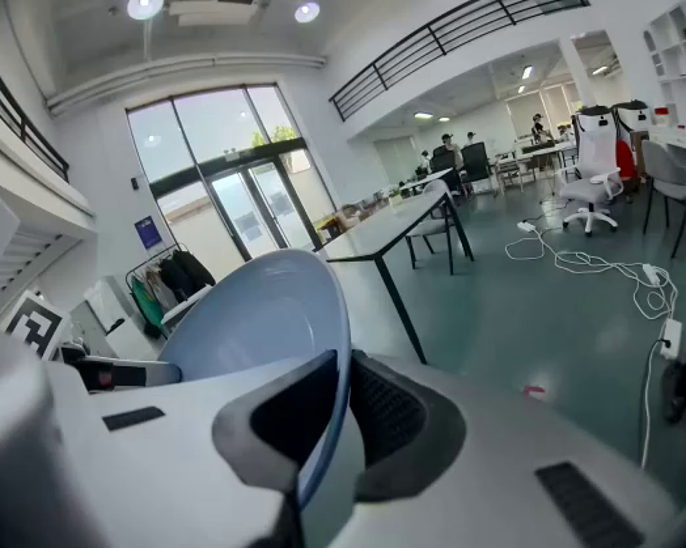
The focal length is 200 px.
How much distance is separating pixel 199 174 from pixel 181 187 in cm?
39.3

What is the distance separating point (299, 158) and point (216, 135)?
6.086 ft

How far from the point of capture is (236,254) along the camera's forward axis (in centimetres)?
332.7

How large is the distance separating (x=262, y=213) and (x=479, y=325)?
3.804 metres

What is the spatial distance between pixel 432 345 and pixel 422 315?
29.2 centimetres

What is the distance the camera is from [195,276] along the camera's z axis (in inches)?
93.34

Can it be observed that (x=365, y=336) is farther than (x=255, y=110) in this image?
No

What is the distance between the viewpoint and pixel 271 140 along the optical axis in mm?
3609

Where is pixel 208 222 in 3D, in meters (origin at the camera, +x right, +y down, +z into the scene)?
(-2.345, -0.850, 3.009)

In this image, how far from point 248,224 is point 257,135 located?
6.430 ft

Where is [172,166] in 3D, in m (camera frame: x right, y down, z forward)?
(-2.924, -1.749, 2.464)

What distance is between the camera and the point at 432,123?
16.893 ft

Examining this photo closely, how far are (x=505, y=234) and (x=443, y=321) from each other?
4.354ft

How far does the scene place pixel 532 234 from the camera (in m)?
1.418

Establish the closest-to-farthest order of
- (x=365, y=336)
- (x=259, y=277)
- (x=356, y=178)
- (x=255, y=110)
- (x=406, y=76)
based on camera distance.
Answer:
(x=259, y=277)
(x=365, y=336)
(x=406, y=76)
(x=255, y=110)
(x=356, y=178)

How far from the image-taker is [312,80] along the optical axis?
380.3 cm

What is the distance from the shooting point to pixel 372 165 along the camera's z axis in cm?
518.6

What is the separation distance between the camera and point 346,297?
6.950 ft

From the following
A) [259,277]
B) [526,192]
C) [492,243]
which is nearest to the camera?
[259,277]

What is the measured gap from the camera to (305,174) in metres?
4.201

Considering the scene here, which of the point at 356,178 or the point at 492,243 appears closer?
the point at 492,243

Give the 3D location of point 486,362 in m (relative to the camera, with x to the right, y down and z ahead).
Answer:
(0.723, 0.468, 0.842)
